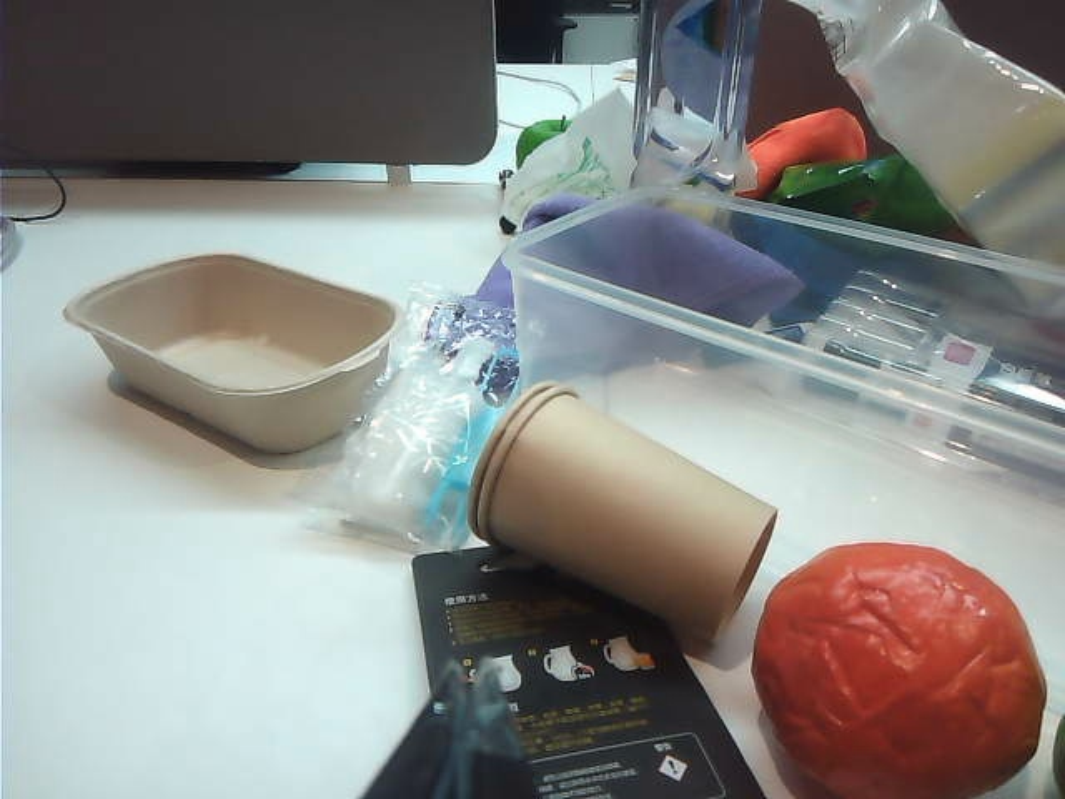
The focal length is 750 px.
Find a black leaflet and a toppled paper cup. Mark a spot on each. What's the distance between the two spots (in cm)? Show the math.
Black leaflet: pixel (573, 683), depth ≈ 25.8 cm
Toppled paper cup: pixel (624, 510), depth ≈ 26.5 cm
Offset in the image plane ≈ 6.1 cm
Depth offset = 26.5 - 25.8 = 0.7 cm
Straight-line distance = √(offset in the image plane² + depth offset²) = √(6.1² + 0.7²) = 6.1 cm
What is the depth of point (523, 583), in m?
0.300
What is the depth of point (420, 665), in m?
0.273
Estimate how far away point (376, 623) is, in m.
0.289
